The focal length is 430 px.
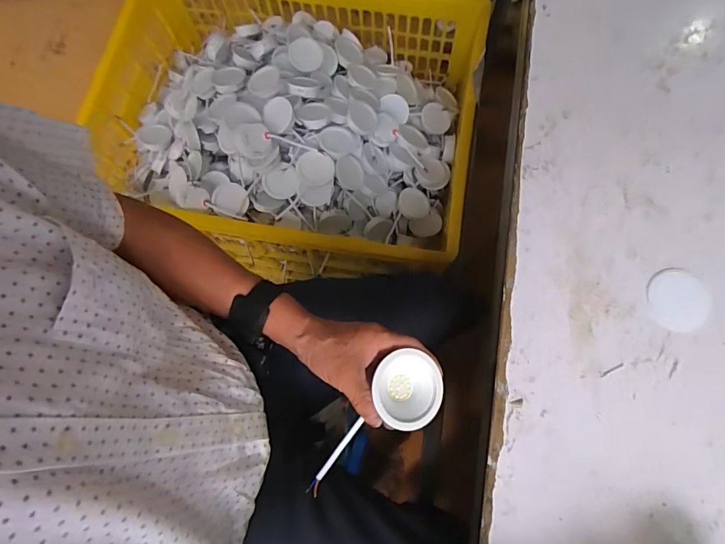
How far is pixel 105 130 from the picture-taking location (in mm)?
1022

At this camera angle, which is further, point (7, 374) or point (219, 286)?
point (219, 286)

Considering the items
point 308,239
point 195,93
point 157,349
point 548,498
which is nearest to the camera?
point 157,349

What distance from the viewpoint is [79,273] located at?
25.5cm

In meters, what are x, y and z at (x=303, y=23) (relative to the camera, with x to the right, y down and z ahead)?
(-0.137, -0.576, 1.009)

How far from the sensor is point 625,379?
0.42 meters

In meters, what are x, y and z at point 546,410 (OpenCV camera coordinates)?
(0.177, 0.133, 0.418)

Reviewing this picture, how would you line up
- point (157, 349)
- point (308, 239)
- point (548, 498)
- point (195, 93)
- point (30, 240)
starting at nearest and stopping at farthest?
point (30, 240), point (157, 349), point (548, 498), point (308, 239), point (195, 93)

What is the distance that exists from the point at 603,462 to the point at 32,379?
0.45 metres

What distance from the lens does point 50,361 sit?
22.8cm

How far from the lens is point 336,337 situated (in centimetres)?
39.8

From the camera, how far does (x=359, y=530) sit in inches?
20.33

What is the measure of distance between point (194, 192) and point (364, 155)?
35.4 centimetres

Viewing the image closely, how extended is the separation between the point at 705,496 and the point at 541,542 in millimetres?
154

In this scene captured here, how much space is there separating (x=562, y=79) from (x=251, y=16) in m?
0.92

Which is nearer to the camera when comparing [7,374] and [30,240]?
[7,374]

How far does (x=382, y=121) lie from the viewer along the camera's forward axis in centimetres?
93.6

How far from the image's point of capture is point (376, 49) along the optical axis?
1106 mm

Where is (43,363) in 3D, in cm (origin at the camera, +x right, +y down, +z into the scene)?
(-16.4, 4.7, 22.4)

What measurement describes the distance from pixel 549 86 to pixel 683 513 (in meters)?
0.45

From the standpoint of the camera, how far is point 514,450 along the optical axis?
0.41 metres

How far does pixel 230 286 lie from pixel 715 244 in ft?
1.63

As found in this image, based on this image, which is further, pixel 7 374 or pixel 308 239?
pixel 308 239
